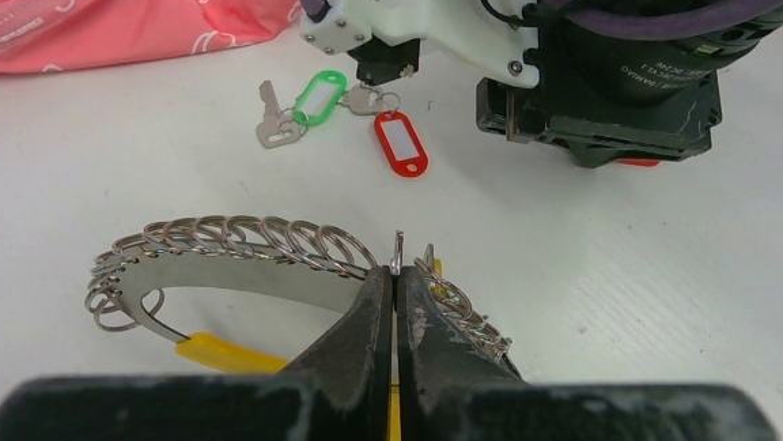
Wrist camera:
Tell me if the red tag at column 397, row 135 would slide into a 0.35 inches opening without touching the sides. No.
